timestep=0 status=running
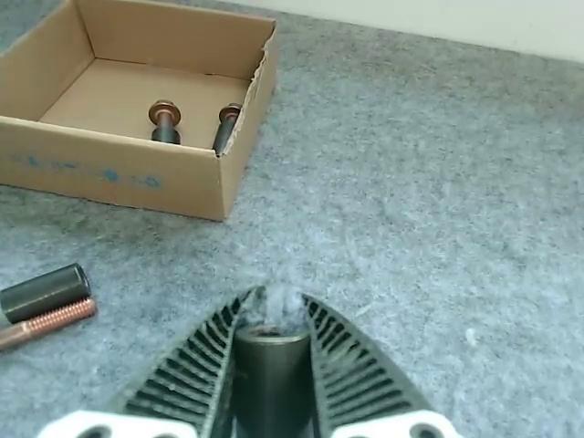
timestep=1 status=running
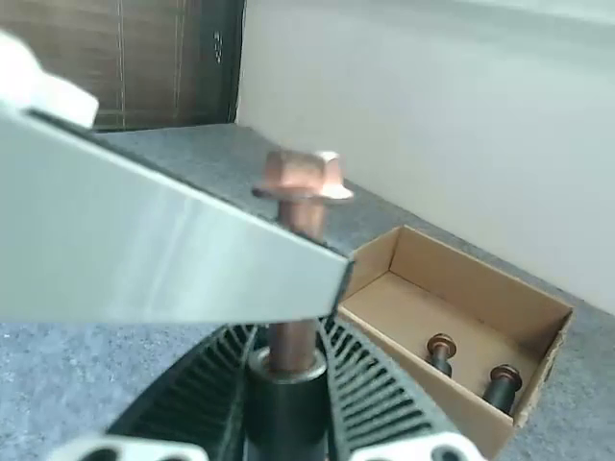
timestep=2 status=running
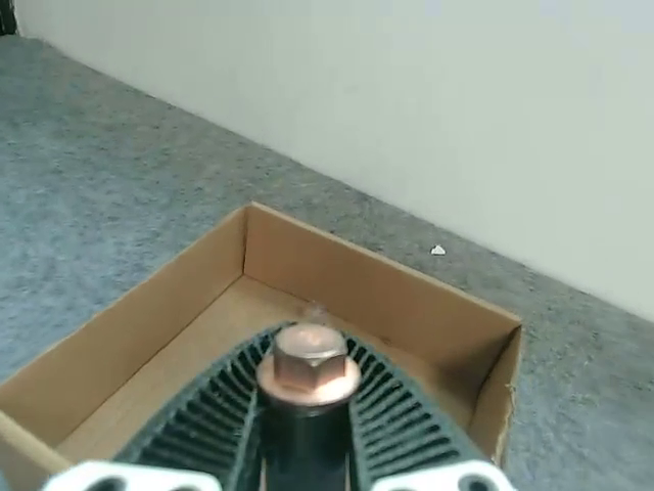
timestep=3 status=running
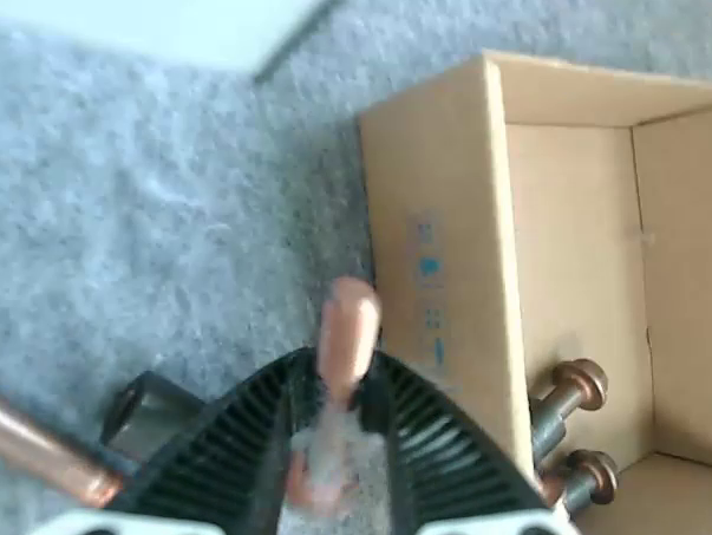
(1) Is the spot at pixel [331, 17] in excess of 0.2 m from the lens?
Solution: No.
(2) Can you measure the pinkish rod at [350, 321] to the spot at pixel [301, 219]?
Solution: 0.053 m.
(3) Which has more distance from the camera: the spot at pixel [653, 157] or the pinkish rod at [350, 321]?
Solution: The spot at pixel [653, 157].
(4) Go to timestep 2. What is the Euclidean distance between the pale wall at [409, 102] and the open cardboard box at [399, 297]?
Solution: 0.159 m.
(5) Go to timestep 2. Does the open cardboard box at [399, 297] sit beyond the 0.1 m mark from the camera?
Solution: Yes.
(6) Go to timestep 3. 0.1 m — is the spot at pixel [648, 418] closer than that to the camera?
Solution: No.
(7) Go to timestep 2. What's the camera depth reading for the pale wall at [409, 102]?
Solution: 0.324 m.
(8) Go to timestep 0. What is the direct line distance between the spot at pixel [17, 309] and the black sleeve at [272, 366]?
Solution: 0.147 m.
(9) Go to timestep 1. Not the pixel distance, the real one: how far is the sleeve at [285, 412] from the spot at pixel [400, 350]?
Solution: 0.162 m.
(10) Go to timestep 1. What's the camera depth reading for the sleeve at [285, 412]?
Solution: 0.095 m.
